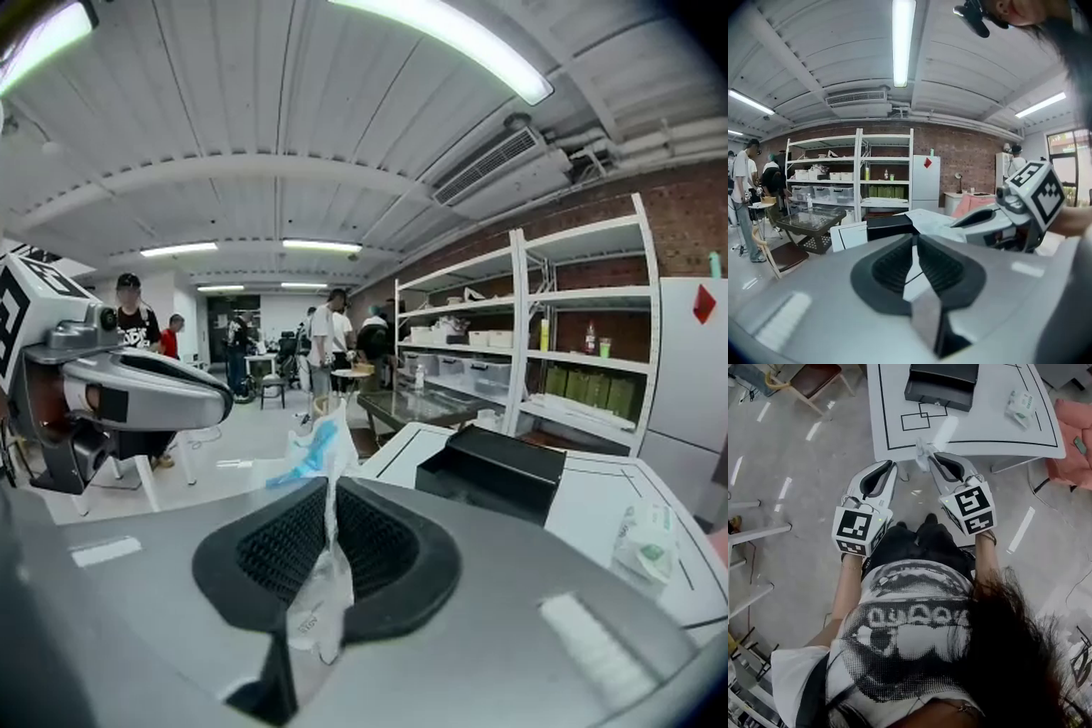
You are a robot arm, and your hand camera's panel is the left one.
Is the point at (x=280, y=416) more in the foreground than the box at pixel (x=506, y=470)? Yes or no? No.
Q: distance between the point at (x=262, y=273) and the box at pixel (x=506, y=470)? 5.93 meters.
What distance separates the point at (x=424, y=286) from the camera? 3.05 meters.
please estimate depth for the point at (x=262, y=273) 4.89 meters.
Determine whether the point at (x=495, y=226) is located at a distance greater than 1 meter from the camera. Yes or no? Yes.
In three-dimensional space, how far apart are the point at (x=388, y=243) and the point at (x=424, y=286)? 1.41 meters.
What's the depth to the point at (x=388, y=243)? 3.79 meters.
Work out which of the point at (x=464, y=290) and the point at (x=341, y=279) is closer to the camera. The point at (x=464, y=290).
